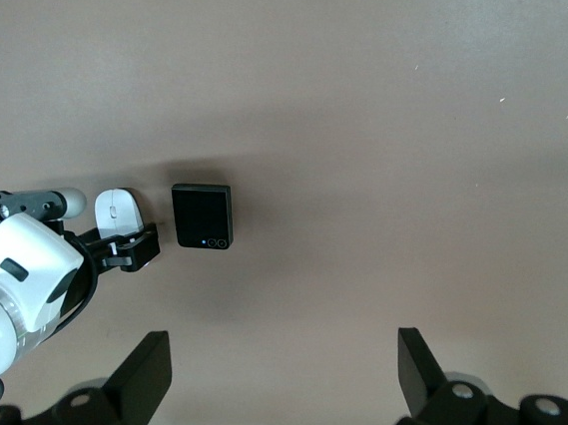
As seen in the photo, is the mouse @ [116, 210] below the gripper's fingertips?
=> No
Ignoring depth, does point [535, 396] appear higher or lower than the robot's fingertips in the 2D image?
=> Lower
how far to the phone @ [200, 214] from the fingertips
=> About 351 millimeters
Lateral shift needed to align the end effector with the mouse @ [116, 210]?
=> 235 millimeters left
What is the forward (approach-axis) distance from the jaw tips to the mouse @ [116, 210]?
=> About 335 millimeters
